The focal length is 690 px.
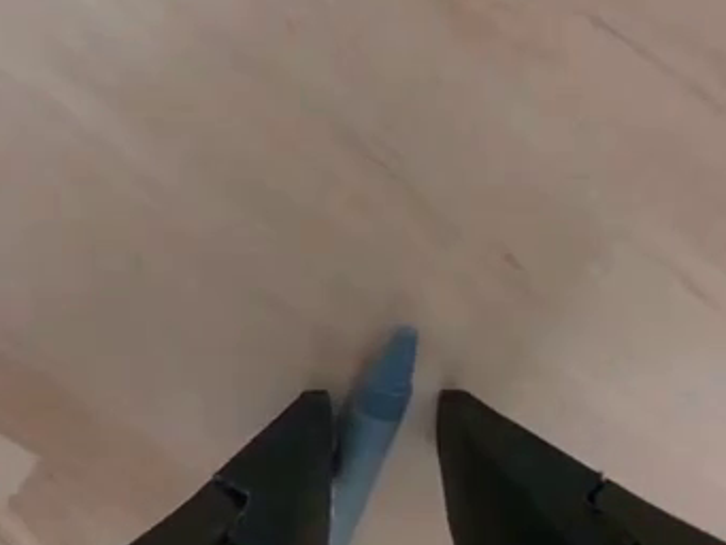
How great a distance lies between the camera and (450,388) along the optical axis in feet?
0.327

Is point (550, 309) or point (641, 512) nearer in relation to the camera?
point (641, 512)

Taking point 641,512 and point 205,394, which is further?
point 205,394

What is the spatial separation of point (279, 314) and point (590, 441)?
0.050m

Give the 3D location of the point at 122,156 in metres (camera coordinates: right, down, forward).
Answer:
(-0.031, -0.015, 0.087)

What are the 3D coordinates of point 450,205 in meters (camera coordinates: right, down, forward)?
(0.011, -0.009, 0.090)

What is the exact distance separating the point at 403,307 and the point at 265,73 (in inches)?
1.40

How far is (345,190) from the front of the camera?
0.089 m

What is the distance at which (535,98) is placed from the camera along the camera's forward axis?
8.5 cm

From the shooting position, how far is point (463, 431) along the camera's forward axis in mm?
93

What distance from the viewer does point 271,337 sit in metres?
0.097

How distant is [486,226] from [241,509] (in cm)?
4.7

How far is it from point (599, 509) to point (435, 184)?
0.043 metres

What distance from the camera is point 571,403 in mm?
101

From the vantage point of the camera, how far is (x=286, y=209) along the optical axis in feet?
0.295

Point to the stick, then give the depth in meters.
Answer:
[371, 435], 0.102 meters

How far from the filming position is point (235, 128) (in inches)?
3.40
